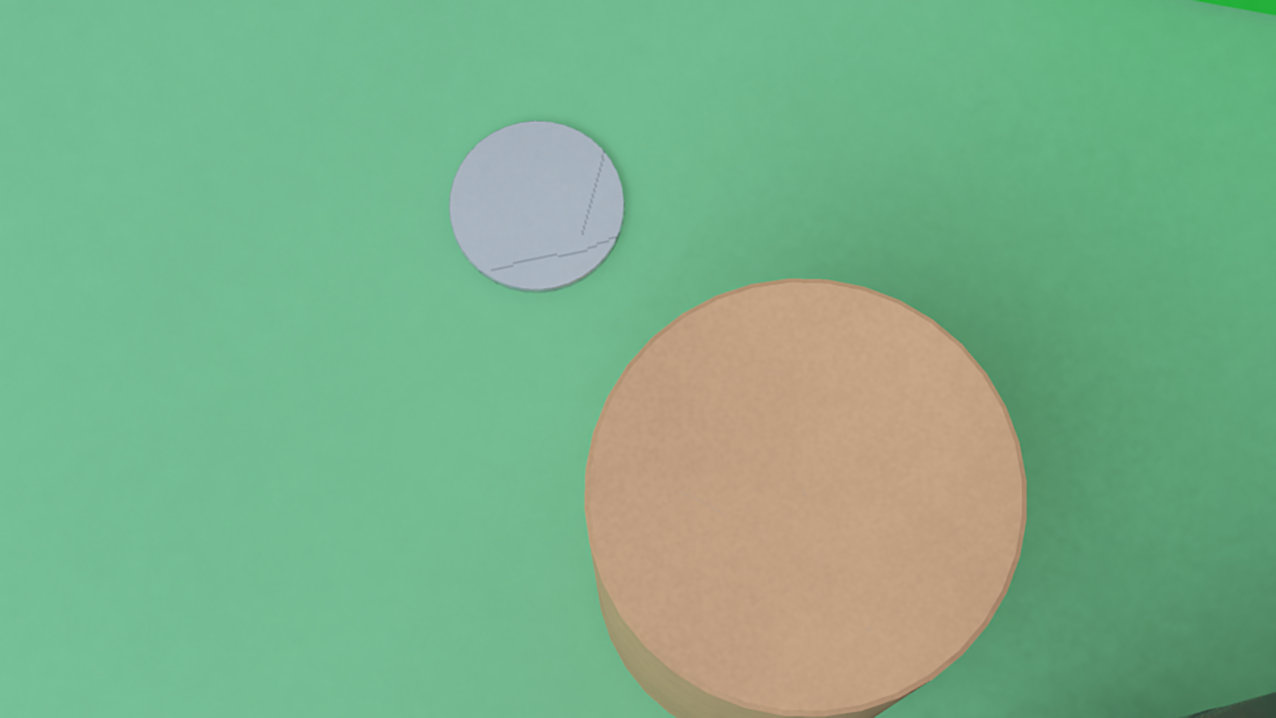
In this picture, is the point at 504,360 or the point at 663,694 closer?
the point at 663,694

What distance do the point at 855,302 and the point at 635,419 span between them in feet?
0.09

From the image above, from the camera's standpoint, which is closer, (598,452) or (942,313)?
(598,452)

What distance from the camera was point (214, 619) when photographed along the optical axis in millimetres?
337

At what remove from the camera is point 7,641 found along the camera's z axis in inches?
13.24

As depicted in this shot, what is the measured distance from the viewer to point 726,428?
0.27 m

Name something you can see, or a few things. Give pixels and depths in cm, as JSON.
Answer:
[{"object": "coin", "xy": [536, 206], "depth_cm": 34.7}]

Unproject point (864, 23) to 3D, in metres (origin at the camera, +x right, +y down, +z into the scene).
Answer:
(0.033, -0.049, 0.354)

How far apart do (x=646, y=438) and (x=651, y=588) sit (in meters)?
0.02

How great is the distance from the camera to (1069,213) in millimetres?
348

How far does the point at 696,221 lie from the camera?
1.143ft

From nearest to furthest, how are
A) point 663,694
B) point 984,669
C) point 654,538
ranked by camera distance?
point 654,538 < point 663,694 < point 984,669

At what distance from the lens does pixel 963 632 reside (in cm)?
26.6

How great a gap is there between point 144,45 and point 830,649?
14.9cm

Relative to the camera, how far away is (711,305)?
0.27 meters

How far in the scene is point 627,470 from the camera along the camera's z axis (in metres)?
0.27

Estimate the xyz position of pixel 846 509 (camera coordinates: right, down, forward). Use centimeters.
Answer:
(2.3, 1.6, 26.9)

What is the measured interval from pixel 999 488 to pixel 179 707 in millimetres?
126
